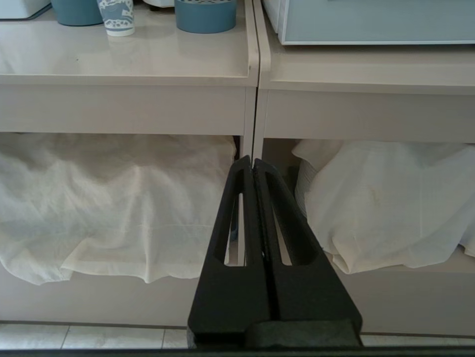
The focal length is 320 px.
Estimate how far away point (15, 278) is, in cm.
86.6
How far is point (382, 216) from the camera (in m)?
0.752
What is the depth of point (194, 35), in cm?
58.4
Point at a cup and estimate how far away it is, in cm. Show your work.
Position in the image: (118, 17)
Endpoints: (102, 18), (133, 17)
Apparent span = sqrt((133 - 102)^2 + (18 - 17)^2) = 31 px
True span: about 5.4 cm
Depth = focal length * true span / apparent span = 320 * 5.4 / 31 = 55.7 cm
